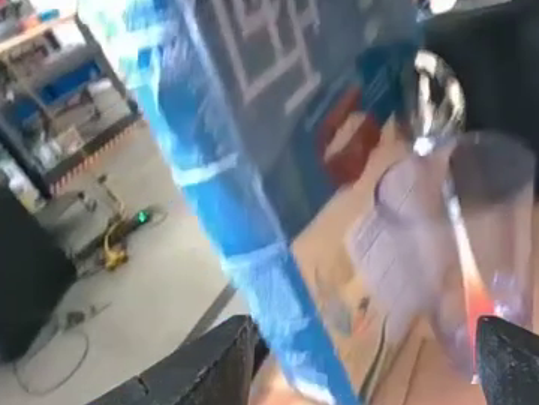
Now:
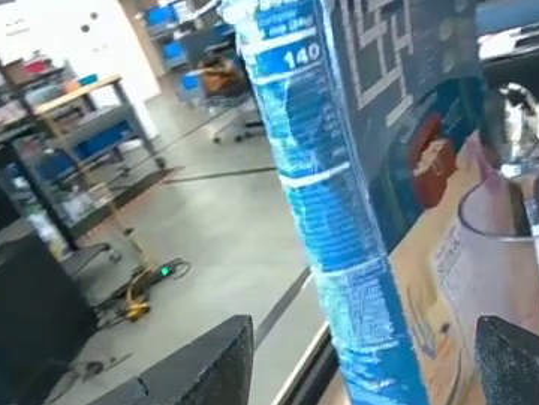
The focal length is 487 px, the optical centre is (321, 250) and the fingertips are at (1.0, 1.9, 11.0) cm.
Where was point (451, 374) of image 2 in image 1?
[372, 347]
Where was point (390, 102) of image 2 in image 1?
[290, 85]
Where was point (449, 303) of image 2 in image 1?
[370, 279]
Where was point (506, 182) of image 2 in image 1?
[423, 157]
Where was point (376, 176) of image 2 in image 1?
[274, 163]
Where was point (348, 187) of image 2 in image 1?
[238, 179]
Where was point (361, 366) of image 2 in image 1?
[277, 344]
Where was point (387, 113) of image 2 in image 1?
[286, 96]
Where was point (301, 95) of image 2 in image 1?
[174, 91]
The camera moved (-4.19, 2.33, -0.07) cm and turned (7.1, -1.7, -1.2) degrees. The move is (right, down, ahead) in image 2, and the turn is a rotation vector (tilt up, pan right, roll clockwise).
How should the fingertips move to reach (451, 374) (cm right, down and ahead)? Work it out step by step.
Match in image 1: (372, 347)
Lens distortion: small
With the camera's turn undone = (372, 347) rotated by (-7.1, 1.7, 1.2) degrees = (386, 413)
Parallax in x = 386 - 451 = -65 px
Pixels from centre = 386 - 321 = 65 px
Depth = (focal length * move right - pixels from centre * move ahead) / parallax = (487 * (-4.19) - 65 * (-0.07)) / (-65) = (-2040.53 - (-4.55)) / (-65) = -2035.98 / (-65) = 31.3 cm
Right of the camera = (x - centre x) * depth / focal length = (451 - 321) * 31.3 / 487 = 8.4 cm
Down from the camera = (y - centre y) * depth / focal length = (374 - 250) * 31.3 / 487 = 8.0 cm
From the fingertips = (right, down, depth) - fingertips = (8.4, 8.0, 31.3) - (1.0, 1.9, 11.0) = (7.4, 6.1, 20.3) cm
Would the fingertips close on that exact spot? no
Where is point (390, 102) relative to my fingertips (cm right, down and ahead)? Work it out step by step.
Match in image 1: (290, 85)
Lens distortion: small
With the camera's turn undone = (290, 85) rotated by (-7.1, 1.7, 1.2) degrees = (308, 150)
Parallax in x = 308 - 390 = -82 px
Pixels from centre = 308 - 321 = -13 px
Depth = (focal length * move right - pixels from centre * move ahead) / parallax = (487 * (-4.19) - (-13) * (-0.07)) / (-82) = (-2040.53 - 0.91) / (-82) = -2041.44 / (-82) = 24.9 cm
Right of the camera = (x - centre x) * depth / focal length = (390 - 321) * 24.9 / 487 = 3.5 cm
Down from the camera = (y - centre y) * depth / focal length = (102 - 250) * 24.9 / 487 = -7.6 cm
From the fingertips = (right, down, depth) - fingertips = (3.5, -7.6, 24.9) - (1.0, 1.9, 11.0) = (2.5, -9.5, 13.9) cm
Would the fingertips close on that exact spot? no
